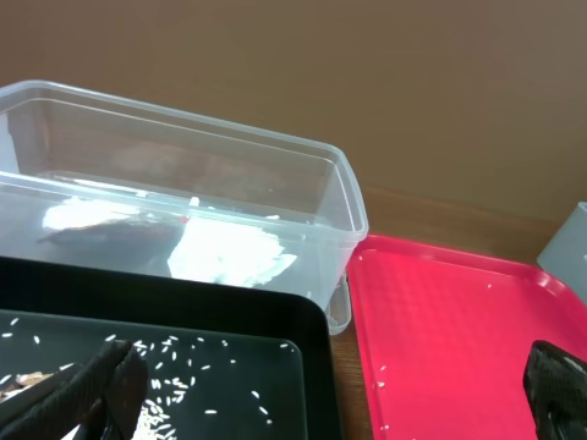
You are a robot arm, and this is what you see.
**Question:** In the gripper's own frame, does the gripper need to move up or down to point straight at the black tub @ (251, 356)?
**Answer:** down

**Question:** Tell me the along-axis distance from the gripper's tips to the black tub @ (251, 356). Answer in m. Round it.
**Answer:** 0.15

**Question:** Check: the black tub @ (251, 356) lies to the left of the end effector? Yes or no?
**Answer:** Yes.

